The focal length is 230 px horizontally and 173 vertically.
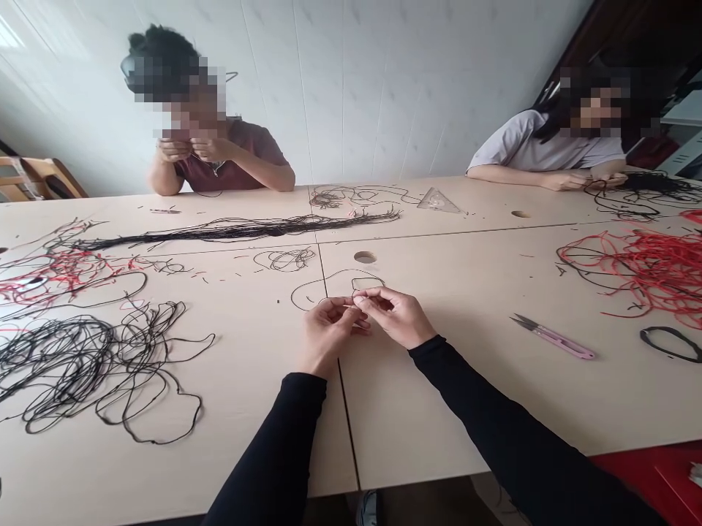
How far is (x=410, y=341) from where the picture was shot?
0.955ft

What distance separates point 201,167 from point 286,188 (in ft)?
0.996

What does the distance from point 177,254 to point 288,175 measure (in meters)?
0.523

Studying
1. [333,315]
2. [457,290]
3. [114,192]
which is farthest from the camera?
[114,192]

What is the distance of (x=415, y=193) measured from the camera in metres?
0.836

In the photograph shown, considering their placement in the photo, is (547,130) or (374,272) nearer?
(374,272)

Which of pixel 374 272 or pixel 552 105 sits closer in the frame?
pixel 374 272

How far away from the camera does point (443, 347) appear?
0.288m

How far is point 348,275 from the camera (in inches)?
18.70

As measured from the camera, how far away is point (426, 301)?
41.8cm

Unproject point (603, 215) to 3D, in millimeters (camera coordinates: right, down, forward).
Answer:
(709, -177, 709)

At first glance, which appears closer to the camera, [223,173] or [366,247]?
[366,247]

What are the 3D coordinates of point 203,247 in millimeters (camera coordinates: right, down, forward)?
(-372, -53, 557)

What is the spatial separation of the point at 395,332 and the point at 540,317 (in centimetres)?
27.4

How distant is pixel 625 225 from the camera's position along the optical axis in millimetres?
665

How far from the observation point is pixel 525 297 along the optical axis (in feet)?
1.433

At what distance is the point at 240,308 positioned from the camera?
394 mm

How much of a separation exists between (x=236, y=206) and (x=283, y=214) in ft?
0.637

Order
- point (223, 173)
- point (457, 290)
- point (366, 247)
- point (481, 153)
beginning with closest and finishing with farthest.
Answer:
point (457, 290), point (366, 247), point (223, 173), point (481, 153)

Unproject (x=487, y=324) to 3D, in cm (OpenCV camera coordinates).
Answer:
(21.3, 12.7, 37.8)

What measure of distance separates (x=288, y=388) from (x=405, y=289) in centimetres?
28.4

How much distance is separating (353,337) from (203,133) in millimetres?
825

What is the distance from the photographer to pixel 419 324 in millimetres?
300
